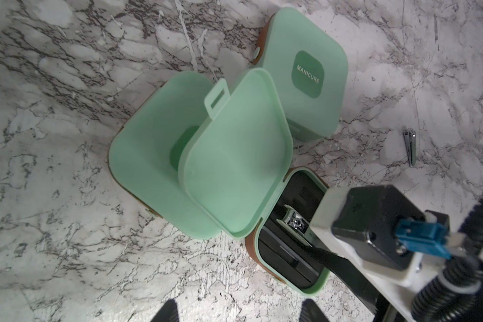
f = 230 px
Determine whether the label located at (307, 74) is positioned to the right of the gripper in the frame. Yep.
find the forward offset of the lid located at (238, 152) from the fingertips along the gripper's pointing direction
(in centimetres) 10.0 centimetres.
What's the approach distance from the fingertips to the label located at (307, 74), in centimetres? 18.9 centimetres.
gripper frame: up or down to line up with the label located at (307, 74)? Up.
